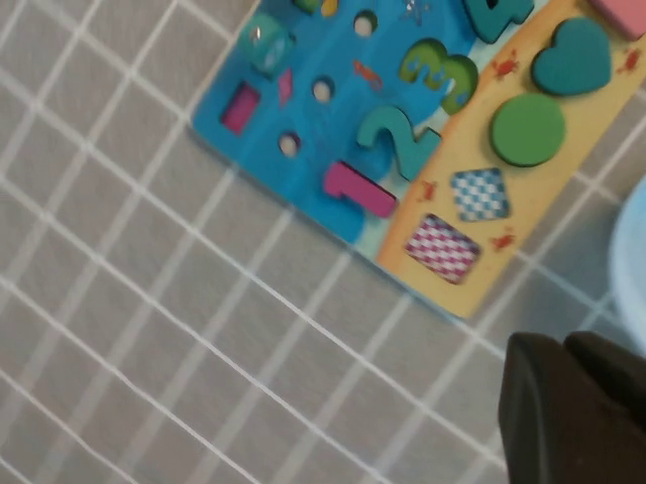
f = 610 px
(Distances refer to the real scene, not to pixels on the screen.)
the spot at x=427, y=219 ↔ the spot at x=574, y=226 distance: 0.068 m
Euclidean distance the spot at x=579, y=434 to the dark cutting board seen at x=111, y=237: not in frame
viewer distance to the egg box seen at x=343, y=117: no egg box visible
pixel of the board: x=294, y=112
range the spot at x=590, y=293 to the spot at x=91, y=39: 0.283 m
